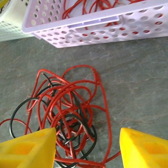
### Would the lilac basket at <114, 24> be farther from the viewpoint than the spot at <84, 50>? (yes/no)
No

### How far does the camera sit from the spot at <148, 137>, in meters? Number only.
0.07

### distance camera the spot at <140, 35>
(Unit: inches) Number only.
8

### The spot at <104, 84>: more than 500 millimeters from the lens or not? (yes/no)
No

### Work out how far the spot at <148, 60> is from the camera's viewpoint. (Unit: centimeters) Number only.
20

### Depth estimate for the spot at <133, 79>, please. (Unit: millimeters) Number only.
199

